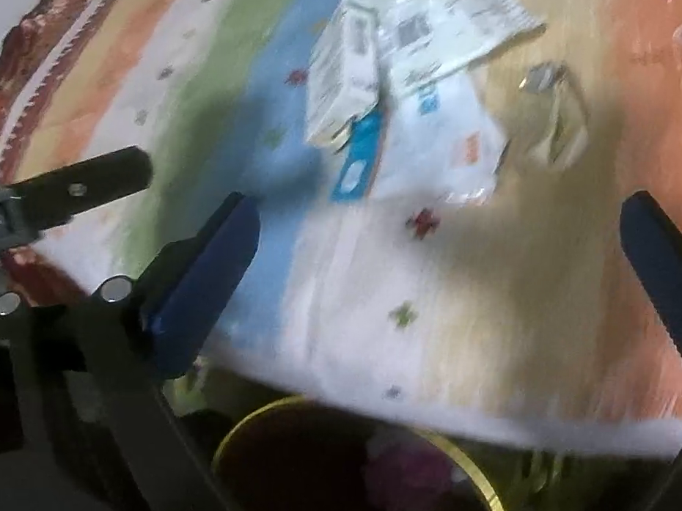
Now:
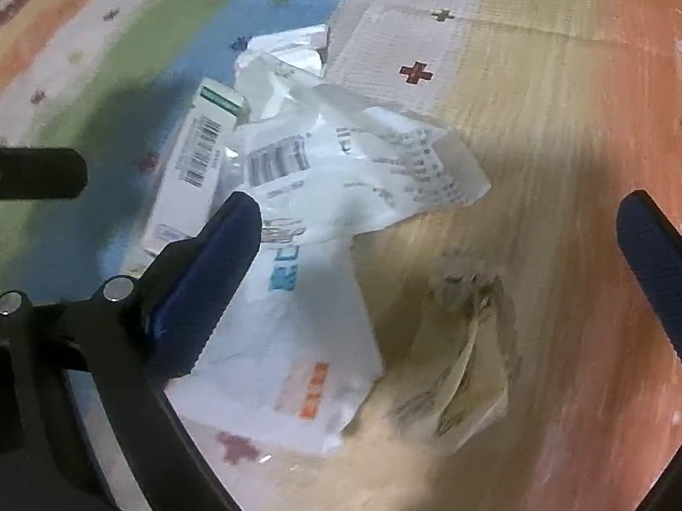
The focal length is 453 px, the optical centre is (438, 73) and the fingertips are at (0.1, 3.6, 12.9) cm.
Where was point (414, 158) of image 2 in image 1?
out of view
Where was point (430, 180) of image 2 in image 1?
[511, 11]
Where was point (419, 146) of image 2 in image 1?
out of view
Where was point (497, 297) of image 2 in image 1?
[565, 73]
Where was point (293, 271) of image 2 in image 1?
[435, 98]
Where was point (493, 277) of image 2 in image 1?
[560, 63]
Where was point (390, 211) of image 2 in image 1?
[489, 41]
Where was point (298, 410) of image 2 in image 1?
[465, 161]
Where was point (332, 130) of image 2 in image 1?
[440, 5]
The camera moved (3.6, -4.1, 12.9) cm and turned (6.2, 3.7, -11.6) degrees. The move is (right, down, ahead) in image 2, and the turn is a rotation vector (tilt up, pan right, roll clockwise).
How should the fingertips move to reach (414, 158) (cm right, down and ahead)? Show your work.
In image 1: out of view, so can't triangulate
Estimated depth ≈ 16.8 cm
Right of the camera = (x − centre x) × depth ÷ focal length = (414 − 438) × 16.8 ÷ 453 = -0.9 cm
Down from the camera = (y − centre y) × depth ÷ focal length = (158 − 73) × 16.8 ÷ 453 = 3.2 cm
From the fingertips = (right, down, depth) − fingertips = (-0.9, 3.2, 16.8) − (0.1, 3.6, 12.9) = (-1.0, -0.4, 3.9) cm
Would closing now pinch that exact spot? no
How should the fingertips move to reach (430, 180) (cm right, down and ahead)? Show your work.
In image 1: (511, 11)
Lens distortion: small
Corrected for the turn = (511, 11) rotated by (-6.2, -3.7, 11.6) degrees = (487, 73)
Disparity in y = 73 − 180 = -107 px
Pixels from centre = 73 − 73 = 0 px
Depth = (focal length × move down − pixels from centre × move ahead) ÷ disparity = (453 × (-4.1) − 0 × 12.9) ÷ (-107) = (-1857.3 − 0) ÷ (-107) = -1857.3 ÷ (-107) = 17.4 cm
Right of the camera = (x − centre x) × depth ÷ focal length = (430 − 438) × 17.4 ÷ 453 = -0.3 cm
Down from the camera = (y − centre y) × depth ÷ focal length = (180 − 73) × 17.4 ÷ 453 = 4.1 cm
From the fingertips = (right, down, depth) − fingertips = (-0.3, 4.1, 17.4) − (0.1, 3.6, 12.9) = (-0.4, 0.5, 4.5) cm
Would closing now pinch that exact spot? no
